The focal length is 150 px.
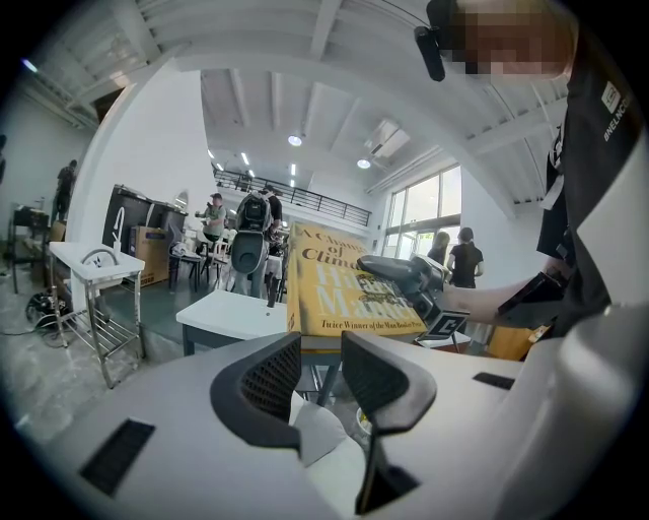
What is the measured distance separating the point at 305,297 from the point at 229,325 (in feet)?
1.817

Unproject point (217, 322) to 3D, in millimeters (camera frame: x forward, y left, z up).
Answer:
(489, 406, -246)

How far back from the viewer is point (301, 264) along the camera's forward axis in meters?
0.170

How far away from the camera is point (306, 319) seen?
11.7 cm

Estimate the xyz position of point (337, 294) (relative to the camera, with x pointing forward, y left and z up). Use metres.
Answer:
(0.149, -0.013, -0.036)

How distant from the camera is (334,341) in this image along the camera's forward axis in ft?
0.369

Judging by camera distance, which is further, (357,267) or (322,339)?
(357,267)

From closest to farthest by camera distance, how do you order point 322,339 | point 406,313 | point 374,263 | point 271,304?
point 322,339 → point 406,313 → point 374,263 → point 271,304

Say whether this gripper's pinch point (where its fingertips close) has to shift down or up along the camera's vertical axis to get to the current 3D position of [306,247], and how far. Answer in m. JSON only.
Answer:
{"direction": "up", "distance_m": 0.068}

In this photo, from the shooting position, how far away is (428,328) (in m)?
0.164

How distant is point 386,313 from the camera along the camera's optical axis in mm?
148

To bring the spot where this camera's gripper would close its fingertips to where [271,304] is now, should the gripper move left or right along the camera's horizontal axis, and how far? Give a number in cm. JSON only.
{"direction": "left", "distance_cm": 30.7}

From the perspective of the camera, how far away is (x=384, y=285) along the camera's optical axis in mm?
187

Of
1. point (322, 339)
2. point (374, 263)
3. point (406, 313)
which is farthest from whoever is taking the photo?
point (374, 263)

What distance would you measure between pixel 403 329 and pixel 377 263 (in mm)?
100

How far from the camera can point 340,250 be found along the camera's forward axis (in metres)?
0.227

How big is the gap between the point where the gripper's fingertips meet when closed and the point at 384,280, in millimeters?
119

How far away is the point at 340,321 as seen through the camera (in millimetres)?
125

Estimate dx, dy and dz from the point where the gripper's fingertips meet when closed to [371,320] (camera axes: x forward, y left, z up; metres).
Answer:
(0.026, -0.037, -0.006)

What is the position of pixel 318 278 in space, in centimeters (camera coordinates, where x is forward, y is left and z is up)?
(15.9, 0.6, -2.2)

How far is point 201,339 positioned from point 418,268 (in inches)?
28.74

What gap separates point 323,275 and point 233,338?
0.538 metres

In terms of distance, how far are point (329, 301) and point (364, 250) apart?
0.141m

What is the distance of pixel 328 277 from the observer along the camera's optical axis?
165 mm

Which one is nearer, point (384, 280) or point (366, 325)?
point (366, 325)

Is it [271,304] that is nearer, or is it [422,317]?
[422,317]

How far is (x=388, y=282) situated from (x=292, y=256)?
13.1 centimetres
